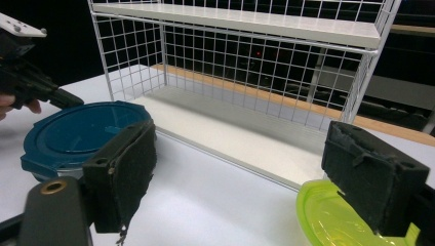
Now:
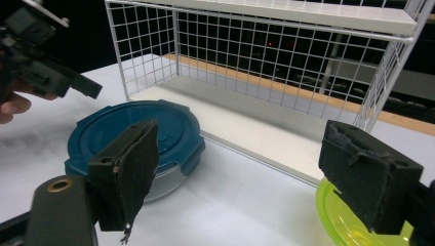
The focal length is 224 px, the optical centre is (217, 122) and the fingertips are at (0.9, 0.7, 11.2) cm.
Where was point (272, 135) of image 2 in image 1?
[257, 143]
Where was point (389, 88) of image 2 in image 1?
[361, 97]
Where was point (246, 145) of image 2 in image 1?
[231, 152]
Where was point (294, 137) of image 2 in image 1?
[279, 145]
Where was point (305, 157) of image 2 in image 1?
[289, 163]
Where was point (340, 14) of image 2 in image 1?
[315, 29]
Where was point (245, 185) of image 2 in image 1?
[228, 190]
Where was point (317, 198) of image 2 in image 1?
[297, 203]
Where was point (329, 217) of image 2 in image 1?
[309, 221]
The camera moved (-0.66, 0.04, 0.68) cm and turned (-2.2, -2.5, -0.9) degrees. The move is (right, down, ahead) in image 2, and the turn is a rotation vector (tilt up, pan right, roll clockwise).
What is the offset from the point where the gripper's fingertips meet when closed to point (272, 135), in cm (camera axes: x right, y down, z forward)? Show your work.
Same point in image 1: (257, 143)
Lens distortion: small
With the camera's turn undone = (257, 143) rotated by (2.2, 2.5, 0.9) degrees = (267, 135)
Parallax in x = 267 - 272 = -5 px, too small to triangulate
Estimated depth: about 35.4 cm
Right of the camera = (x - centre x) * depth / focal length = (272 - 217) * 35.4 / 224 = 8.7 cm
Down from the camera = (y - centre y) * depth / focal length = (135 - 122) * 35.4 / 224 = 2.1 cm
From the fingertips = (right, down, depth) - fingertips = (8.7, 2.1, 35.4) - (0.9, 0.7, 11.2) = (7.8, 1.4, 24.2) cm
Between the fingers? no
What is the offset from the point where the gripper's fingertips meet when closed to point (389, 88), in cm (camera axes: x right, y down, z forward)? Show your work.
Same point in image 1: (361, 97)
Lens distortion: small
With the camera's turn undone = (361, 97) rotated by (2.2, 2.5, 0.9) degrees = (376, 90)
Parallax in x = 376 - 389 = -13 px
Pixels from centre = 376 - 217 = 159 px
Depth = (focal length * move right - pixels from centre * move ahead) / parallax = (224 * (-0.66) - 159 * 0.68) / (-13) = (-147.84 - 108.12) / (-13) = -255.96 / (-13) = 19.7 cm
Right of the camera: about 15.3 cm
Down from the camera: about -3.0 cm
From the fingertips = (right, down, depth) - fingertips = (15.3, -3.0, 19.7) - (0.9, 0.7, 11.2) = (14.4, -3.7, 8.5) cm
Between the fingers? no
